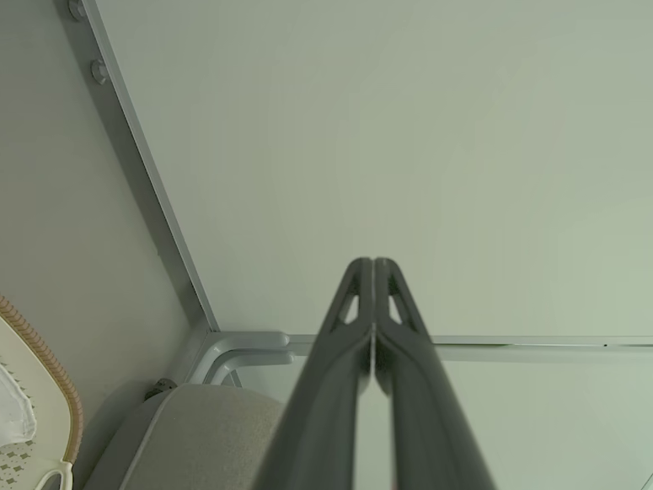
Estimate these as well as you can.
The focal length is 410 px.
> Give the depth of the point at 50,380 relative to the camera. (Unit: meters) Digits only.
0.434
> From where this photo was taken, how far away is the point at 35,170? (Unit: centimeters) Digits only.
62.3
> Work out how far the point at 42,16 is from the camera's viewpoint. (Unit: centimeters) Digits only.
63.2
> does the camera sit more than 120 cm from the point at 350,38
no
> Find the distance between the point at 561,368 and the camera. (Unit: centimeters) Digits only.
74.6
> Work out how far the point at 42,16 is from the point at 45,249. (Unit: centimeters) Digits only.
33.8
